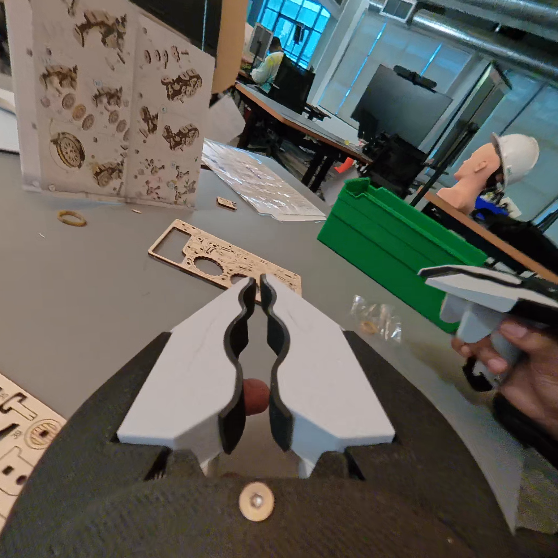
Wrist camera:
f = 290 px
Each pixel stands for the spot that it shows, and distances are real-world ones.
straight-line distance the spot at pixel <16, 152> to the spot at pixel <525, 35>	699.4 centimetres
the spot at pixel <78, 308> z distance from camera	18.9 centimetres
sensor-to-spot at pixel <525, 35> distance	493.3 centimetres
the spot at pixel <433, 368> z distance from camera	36.5 centimetres
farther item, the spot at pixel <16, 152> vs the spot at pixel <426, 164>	the spot at pixel <426, 164>
